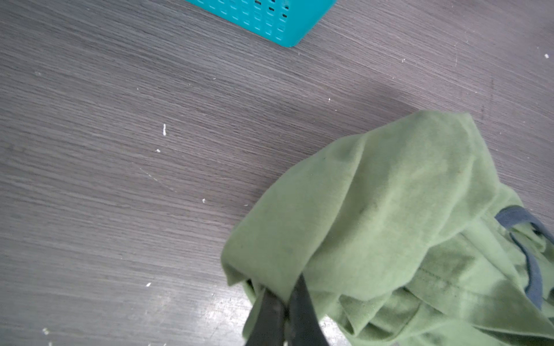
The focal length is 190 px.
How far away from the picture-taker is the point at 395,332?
0.161 meters

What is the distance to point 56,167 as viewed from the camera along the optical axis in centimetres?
14.8

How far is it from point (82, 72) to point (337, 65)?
23.3 centimetres

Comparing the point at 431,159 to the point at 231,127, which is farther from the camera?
the point at 231,127

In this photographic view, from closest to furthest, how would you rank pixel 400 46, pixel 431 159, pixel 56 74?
1. pixel 431 159
2. pixel 56 74
3. pixel 400 46

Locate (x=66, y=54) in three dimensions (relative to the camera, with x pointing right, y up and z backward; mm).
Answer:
(-174, 87, -158)

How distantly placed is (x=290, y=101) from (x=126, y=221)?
174 millimetres

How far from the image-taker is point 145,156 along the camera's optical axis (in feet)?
0.532

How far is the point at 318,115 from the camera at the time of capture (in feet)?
0.655

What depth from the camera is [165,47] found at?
175mm

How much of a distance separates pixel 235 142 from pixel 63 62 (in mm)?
148

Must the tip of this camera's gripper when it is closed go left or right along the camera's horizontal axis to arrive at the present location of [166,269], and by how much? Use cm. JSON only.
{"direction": "left", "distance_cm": 9.2}

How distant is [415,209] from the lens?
0.120m

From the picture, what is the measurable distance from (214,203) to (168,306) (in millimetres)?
83

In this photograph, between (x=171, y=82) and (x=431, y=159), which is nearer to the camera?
(x=431, y=159)

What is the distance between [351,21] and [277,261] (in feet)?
0.836

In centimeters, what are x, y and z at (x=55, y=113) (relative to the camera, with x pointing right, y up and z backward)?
(-17.6, 4.1, -15.2)

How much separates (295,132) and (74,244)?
198 millimetres

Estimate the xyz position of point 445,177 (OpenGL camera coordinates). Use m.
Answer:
(0.107, -0.006, -0.125)

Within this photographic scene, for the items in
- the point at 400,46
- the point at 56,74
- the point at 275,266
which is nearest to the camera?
the point at 275,266

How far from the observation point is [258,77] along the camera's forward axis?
19.1 cm

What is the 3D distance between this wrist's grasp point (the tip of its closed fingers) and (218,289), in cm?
9.7

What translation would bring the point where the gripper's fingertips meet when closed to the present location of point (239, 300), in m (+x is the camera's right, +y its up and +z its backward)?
(-0.034, -0.056, -0.070)

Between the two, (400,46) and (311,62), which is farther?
(400,46)

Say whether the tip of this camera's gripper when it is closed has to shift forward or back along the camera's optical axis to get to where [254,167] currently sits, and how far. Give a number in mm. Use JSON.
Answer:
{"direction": "forward", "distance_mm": 85}

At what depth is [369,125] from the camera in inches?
8.32

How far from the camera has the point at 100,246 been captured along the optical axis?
149 mm
